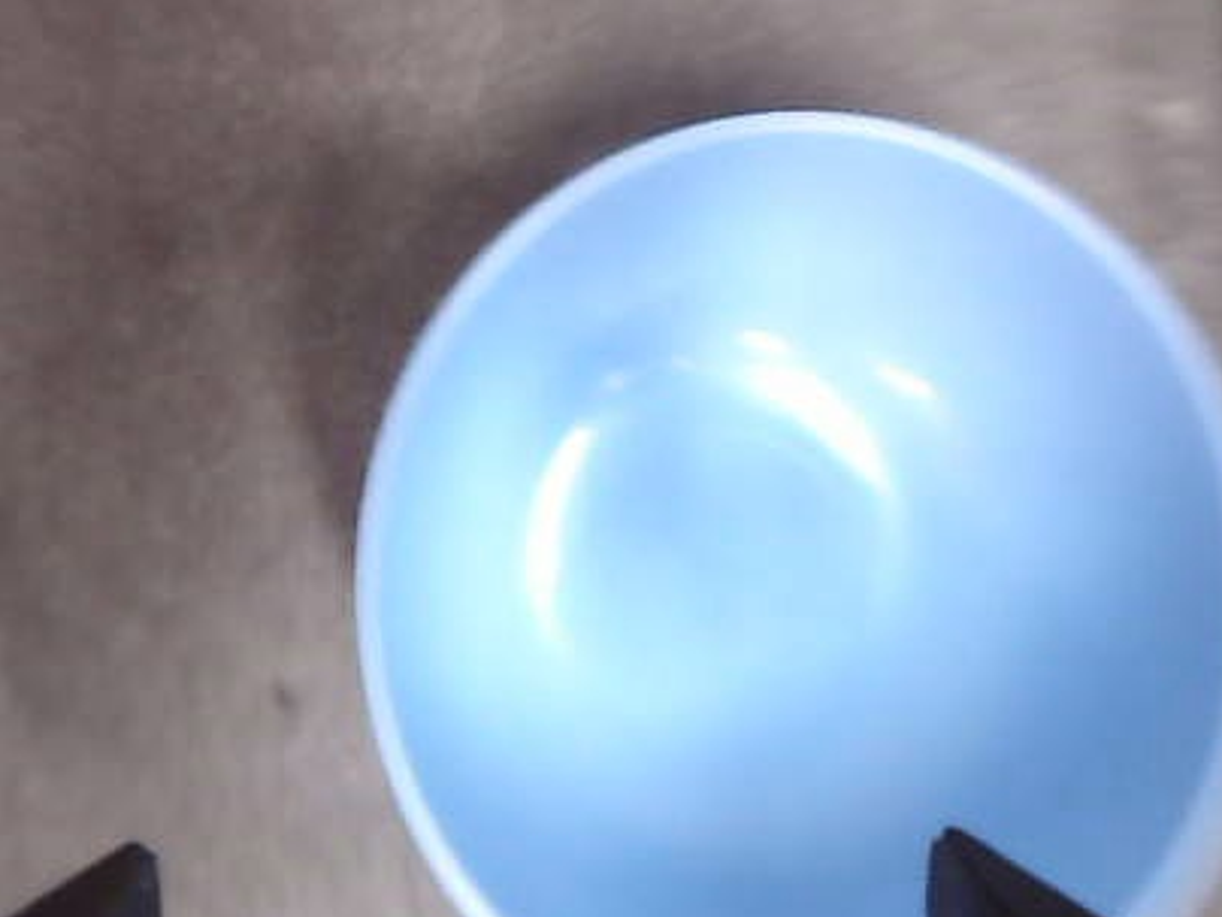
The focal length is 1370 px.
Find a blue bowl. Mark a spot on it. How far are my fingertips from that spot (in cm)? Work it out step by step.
Where the fingertips would meet: pixel (560, 876), depth ~ 12.3 cm
Blue bowl: pixel (815, 591), depth ~ 24.5 cm
Ahead = object depth - fingertip depth = 24.5 - 12.3 = 12.2 cm
Right of the fingertips ~ 4.6 cm
Down from the fingertips ~ -2.2 cm
Straight-line distance = sqrt(ahead**2 + right**2 + down**2) = sqrt(12.2**2 + 4.6**2 + (-2.2)**2) = 13.2 cm
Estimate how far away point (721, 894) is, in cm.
22.6
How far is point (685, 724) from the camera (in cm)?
24.0
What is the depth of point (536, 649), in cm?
23.4
